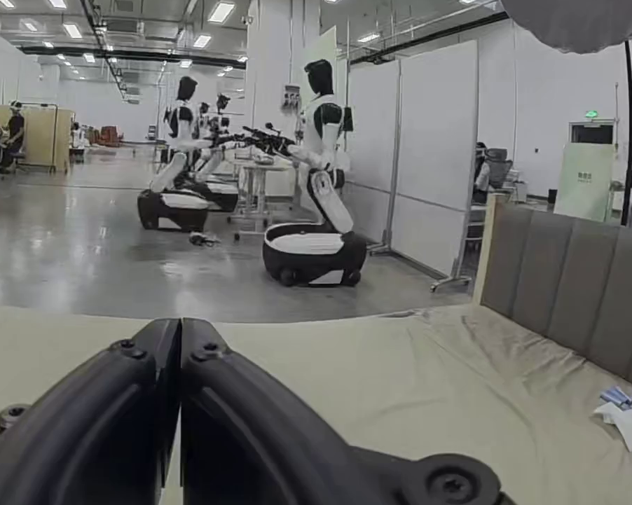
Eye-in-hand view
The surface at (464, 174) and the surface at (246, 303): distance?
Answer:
1.81 m
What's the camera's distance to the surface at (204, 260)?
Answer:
3.14 m
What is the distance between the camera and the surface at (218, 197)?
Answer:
4.98 m
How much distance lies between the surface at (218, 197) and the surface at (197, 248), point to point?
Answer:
1.68 m
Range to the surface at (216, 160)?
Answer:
5.10 m
